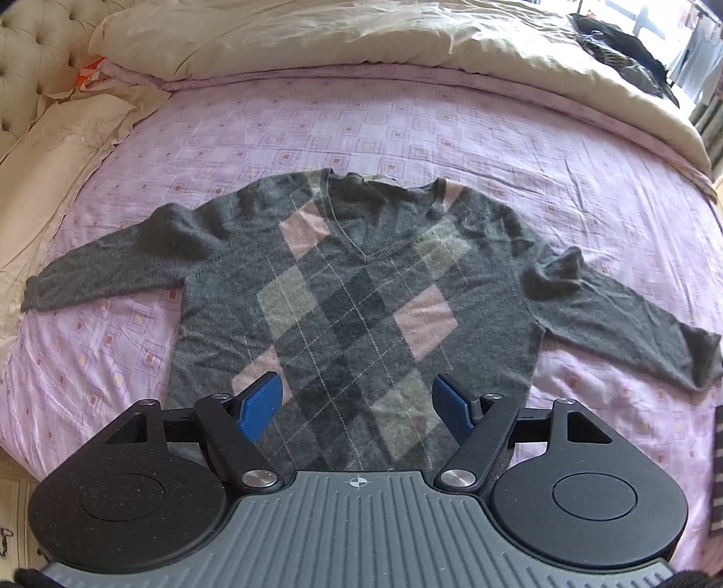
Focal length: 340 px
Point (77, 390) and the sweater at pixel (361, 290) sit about 40.5 centimetres from each other.
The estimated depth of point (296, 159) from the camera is 47.1 centimetres.
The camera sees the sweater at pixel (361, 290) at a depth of 36.5 centimetres.
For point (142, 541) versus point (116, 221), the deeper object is point (116, 221).
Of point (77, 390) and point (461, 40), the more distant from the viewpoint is point (461, 40).
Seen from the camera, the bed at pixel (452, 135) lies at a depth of 48.9 centimetres.
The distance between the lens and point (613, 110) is 49.8 centimetres.
